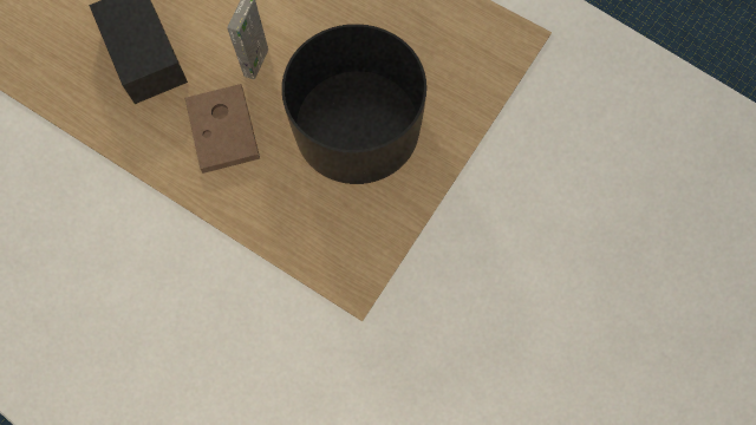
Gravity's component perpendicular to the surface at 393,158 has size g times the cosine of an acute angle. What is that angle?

88°.

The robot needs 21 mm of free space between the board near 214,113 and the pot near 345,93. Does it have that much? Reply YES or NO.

YES.

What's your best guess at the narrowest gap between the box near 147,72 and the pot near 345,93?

125 mm.

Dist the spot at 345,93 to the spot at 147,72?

208 mm.

